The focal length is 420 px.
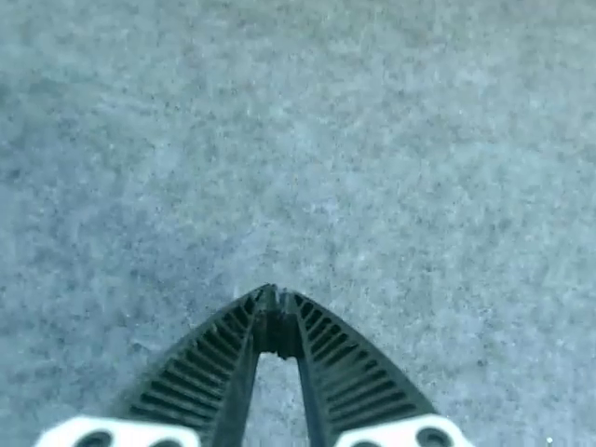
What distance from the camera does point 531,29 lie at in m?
0.209

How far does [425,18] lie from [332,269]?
0.134 metres

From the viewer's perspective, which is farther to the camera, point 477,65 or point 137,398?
point 477,65

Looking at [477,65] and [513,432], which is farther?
[477,65]

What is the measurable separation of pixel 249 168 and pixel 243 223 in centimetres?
2.4

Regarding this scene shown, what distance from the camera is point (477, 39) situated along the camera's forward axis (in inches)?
8.00

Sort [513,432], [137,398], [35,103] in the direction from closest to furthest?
1. [137,398]
2. [513,432]
3. [35,103]

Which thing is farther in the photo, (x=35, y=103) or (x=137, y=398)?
(x=35, y=103)

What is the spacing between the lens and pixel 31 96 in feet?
0.569

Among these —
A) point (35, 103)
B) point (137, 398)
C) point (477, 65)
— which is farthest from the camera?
point (477, 65)

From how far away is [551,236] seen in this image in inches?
6.79

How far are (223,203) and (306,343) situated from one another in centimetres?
7.9

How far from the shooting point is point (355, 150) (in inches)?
6.99

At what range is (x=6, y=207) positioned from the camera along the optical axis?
0.158 meters

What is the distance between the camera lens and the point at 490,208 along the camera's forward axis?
174 mm

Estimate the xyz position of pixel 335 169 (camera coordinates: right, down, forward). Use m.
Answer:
(0.011, -0.022, 0.173)

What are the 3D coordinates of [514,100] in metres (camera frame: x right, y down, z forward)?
(0.094, -0.057, 0.193)

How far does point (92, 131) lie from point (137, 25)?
0.185 feet

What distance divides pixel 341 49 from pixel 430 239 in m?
0.097

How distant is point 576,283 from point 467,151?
0.069 m

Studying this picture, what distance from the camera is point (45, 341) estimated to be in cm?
14.4

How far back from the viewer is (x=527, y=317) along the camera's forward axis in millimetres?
161

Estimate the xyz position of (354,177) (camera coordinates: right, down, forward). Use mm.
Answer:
(19, -19, 173)
